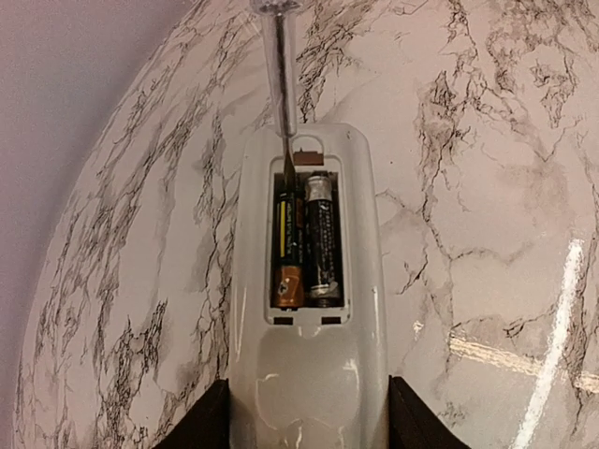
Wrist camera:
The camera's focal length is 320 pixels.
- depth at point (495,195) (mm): 179
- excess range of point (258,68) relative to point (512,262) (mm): 151
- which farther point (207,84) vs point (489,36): point (207,84)
